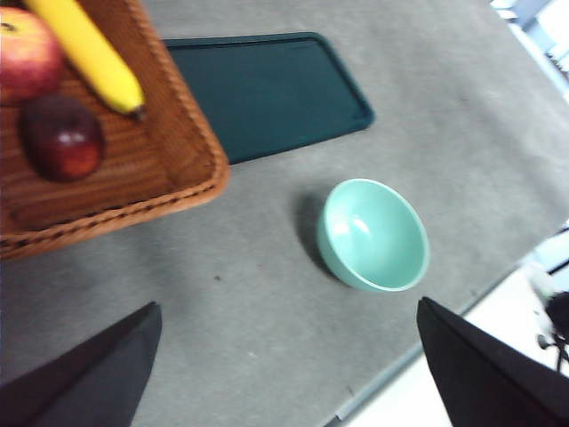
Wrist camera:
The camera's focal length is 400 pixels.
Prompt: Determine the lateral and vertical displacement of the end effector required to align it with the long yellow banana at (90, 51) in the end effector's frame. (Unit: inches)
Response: Move the gripper 7.0 inches left and 3.2 inches up.

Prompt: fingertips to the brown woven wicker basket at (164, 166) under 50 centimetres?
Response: yes

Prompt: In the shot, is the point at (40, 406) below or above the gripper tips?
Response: In the shot, the point at (40, 406) is below the gripper tips.

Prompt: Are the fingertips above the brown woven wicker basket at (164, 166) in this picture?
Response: No.

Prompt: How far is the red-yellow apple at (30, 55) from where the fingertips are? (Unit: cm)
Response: It measures 30.8 centimetres.

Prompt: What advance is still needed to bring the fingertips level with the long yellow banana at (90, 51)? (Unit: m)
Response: 0.279 metres more.

